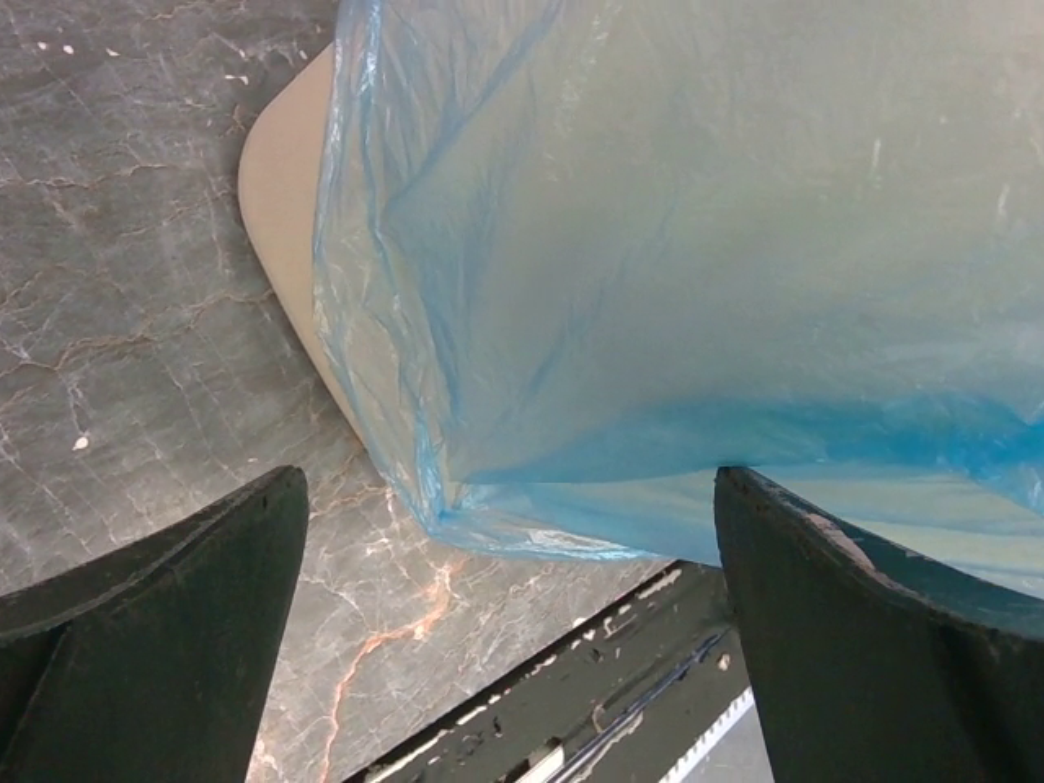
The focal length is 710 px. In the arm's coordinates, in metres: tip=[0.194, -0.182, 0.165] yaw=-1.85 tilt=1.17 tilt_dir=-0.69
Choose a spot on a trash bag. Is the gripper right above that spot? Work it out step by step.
Trash bag: at (772, 235)
Going straight down, the gripper lands at: (225, 483)
Offset right in the image ≈ 0.022 m
Offset up in the image ≈ 0.045 m
Image right, in the arm's axes = (cos(yaw), sin(yaw)) = (cos(-1.85), sin(-1.85)) = (-0.276, -0.961)
Image up, in the arm's axes = (-sin(yaw), cos(yaw)) = (0.961, -0.276)
Move = offset right × image right + offset up × image up = 0.022 × (-0.276, -0.961) + 0.045 × (0.961, -0.276) = (0.037, -0.034) m
New position = tip + move = (0.194, -0.182) + (0.037, -0.034) = (0.231, -0.216) m
Distance to move = √(0.037² + (-0.034)²) = 0.050 m
Lined up (within 0.02 m)? 0.050 ≥ 0.02, so no
